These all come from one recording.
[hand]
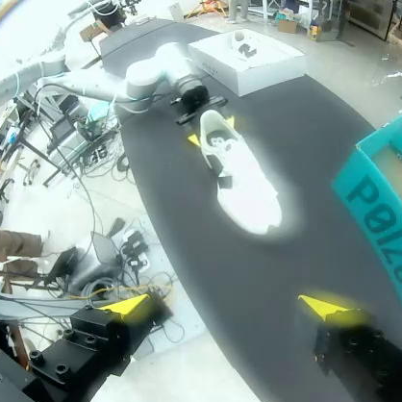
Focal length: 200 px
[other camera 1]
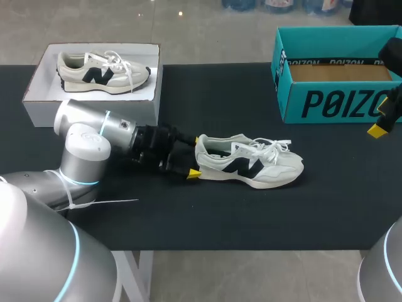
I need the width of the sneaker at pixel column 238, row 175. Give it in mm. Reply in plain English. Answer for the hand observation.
In reality, the sneaker at pixel column 238, row 175 is 93 mm wide.
